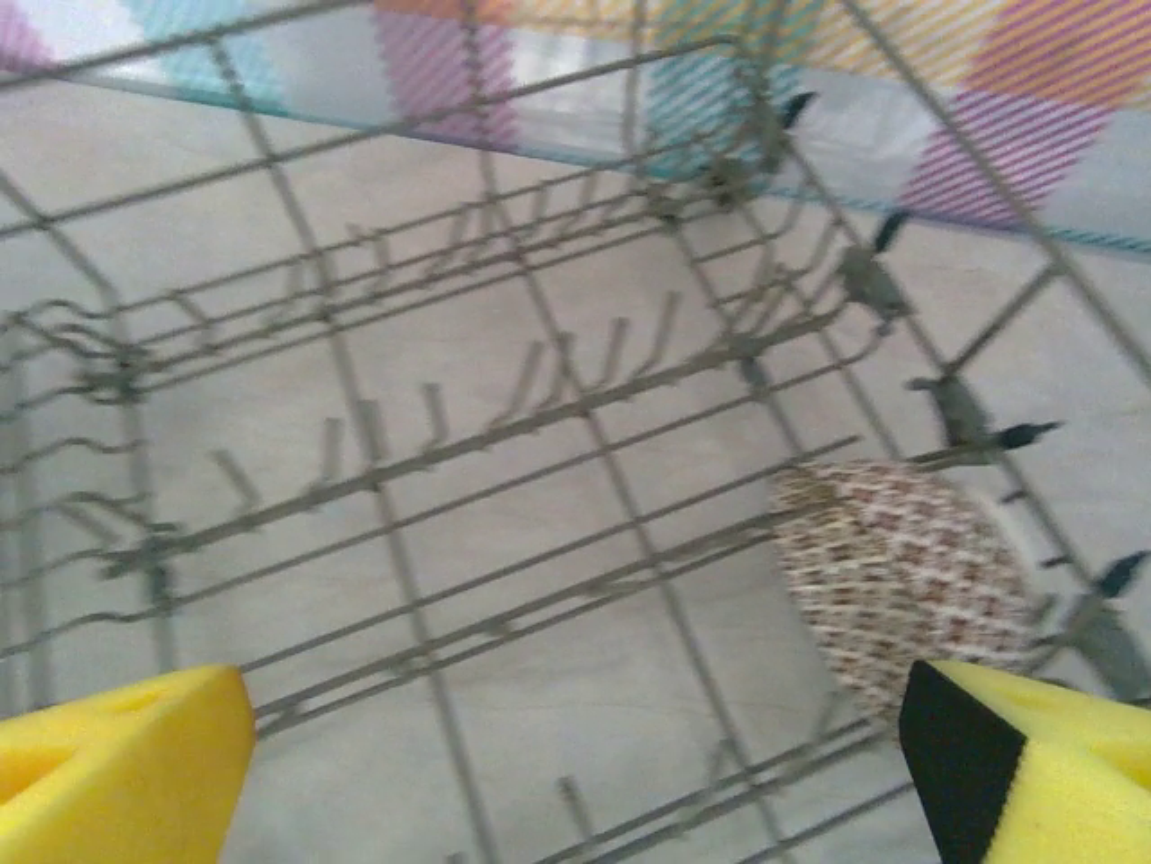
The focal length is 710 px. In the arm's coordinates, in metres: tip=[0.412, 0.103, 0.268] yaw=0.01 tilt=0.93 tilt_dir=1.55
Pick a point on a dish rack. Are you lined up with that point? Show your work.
Dish rack: at (110, 594)
Where the gripper would land if it went straight down: (554, 769)
Offset right in the picture ~ -0.224 m
Offset up in the picture ~ 0.080 m
Picture right, in the arm's axes = (cos(yaw), sin(yaw)) = (cos(0.01), sin(0.01)) = (1.000, 0.010)
Picture up, in the arm's axes = (-sin(yaw), cos(yaw)) = (-0.010, 1.000)
Move = offset right * picture right + offset up * picture up = -0.224 * (1.000, 0.010) + 0.080 * (-0.010, 1.000) = (-0.225, 0.078) m
New position = tip + move = (0.412, 0.103) + (-0.225, 0.078) = (0.187, 0.181) m
Length of the move = sqrt((-0.225)**2 + 0.078**2) = 0.238 m
Lined up (within 0.02 m)? 0.238 >= 0.02, so no
